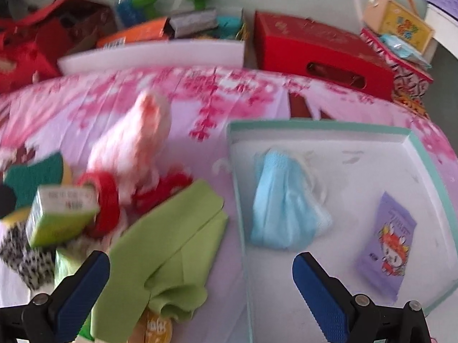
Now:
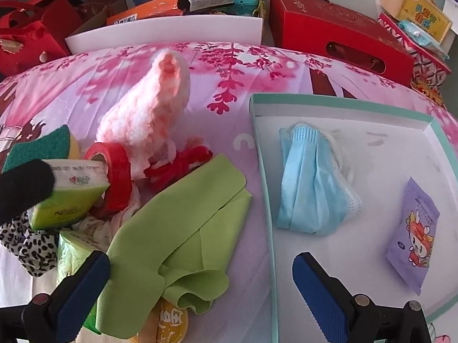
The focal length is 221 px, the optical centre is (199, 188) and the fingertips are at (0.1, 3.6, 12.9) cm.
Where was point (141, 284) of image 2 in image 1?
[129, 297]
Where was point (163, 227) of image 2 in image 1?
[148, 246]
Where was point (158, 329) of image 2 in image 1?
[145, 336]
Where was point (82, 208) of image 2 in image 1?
[76, 229]
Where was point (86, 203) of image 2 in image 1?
[80, 225]
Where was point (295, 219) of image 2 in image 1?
[266, 238]
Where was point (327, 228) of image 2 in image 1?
[298, 244]
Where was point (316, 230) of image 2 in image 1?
[287, 247]
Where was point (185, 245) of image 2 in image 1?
[168, 262]
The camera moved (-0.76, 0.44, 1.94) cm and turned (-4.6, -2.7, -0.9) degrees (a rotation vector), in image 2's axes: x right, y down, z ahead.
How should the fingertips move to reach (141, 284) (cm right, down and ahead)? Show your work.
Match in image 1: (129, 297)
Lens distortion: too large to triangulate
Depth: about 11.3 cm
Right of the camera: about -3.2 cm
Down from the camera: about 5.4 cm
From the fingertips = (right, down, depth) - fingertips = (-3.2, 5.4, 11.3) - (0.1, 3.6, 12.9) = (-3.3, 1.8, -1.6) cm
Between the fingers? maybe
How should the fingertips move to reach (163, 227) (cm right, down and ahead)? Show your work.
Match in image 1: (148, 246)
Lens distortion: small
Without the rotation = (148, 246) rotated by (4.6, 2.7, 0.9) degrees = (159, 226)
Parallax in x = 159 - 163 = -4 px, too small to triangulate
Depth: about 14.5 cm
Right of the camera = (x - centre x) * depth / focal length = (163 - 199) * 14.5 / 221 = -2.4 cm
Down from the camera = (y - centre y) * depth / focal length = (227 - 188) * 14.5 / 221 = 2.6 cm
From the fingertips = (right, down, depth) - fingertips = (-2.4, 2.6, 14.5) - (0.1, 3.6, 12.9) = (-2.5, -1.0, 1.6) cm
Between the fingers? no
